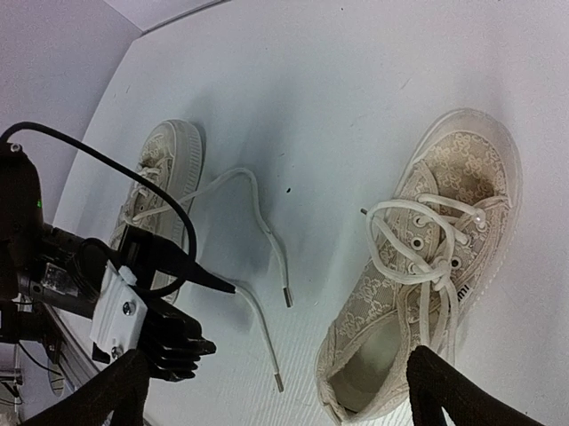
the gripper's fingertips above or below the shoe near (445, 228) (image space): below
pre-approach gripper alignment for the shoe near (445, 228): right by 9.4 centimetres; up by 1.0 centimetres
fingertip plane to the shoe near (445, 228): 7.6 centimetres
